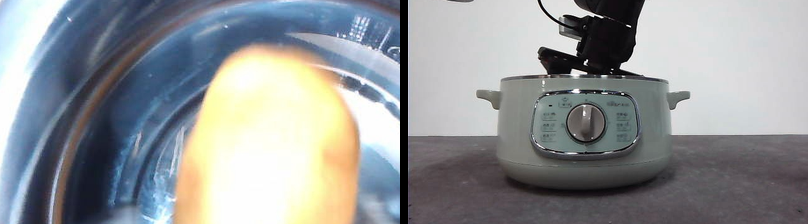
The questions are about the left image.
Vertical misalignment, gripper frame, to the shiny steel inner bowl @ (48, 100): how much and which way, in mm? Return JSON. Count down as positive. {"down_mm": -34}
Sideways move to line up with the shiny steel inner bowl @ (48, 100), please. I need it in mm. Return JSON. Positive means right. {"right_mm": -70}
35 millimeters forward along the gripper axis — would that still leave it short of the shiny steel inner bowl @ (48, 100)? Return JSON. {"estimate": false}
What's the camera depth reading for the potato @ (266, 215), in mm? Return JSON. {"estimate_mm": 88}
